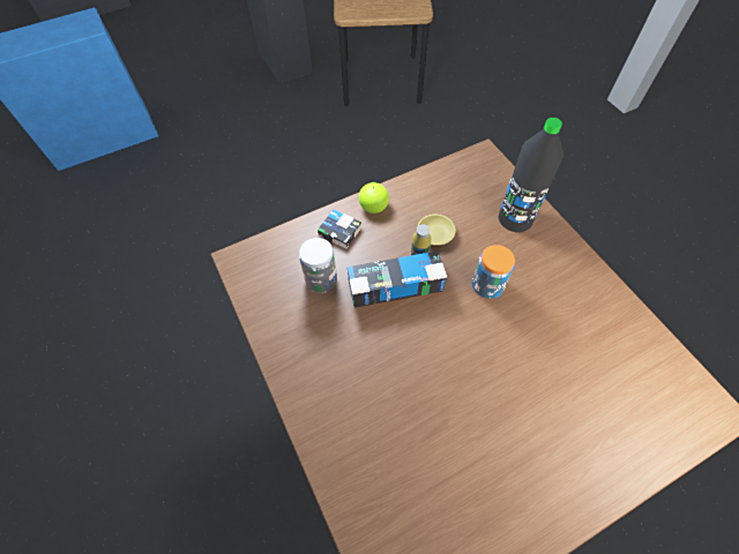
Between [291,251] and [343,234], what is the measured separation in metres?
0.136

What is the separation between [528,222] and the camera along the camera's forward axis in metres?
1.166

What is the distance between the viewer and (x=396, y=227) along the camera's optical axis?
1.211m

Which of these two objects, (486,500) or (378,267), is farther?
(378,267)

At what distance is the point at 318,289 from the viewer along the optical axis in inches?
43.06

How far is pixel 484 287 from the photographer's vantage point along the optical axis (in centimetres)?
106.5

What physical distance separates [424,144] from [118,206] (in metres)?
1.457

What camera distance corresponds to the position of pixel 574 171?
2.230m

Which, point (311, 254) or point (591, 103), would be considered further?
point (591, 103)

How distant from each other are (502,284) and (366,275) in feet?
0.988

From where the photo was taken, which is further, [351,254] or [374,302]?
[351,254]

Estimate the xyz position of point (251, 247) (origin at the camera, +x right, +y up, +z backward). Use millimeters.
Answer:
(-295, 73, -1187)

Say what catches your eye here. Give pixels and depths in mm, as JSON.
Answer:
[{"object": "bottle", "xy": [422, 240], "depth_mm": 1081}, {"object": "jar", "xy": [493, 271], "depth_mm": 1006}]

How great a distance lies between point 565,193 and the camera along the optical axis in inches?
85.15

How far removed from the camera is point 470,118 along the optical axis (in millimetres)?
2427

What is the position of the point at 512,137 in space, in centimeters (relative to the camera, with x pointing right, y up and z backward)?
(70.4, 68.7, -235.0)

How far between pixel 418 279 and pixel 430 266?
4.6 cm

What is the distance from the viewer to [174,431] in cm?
164.1
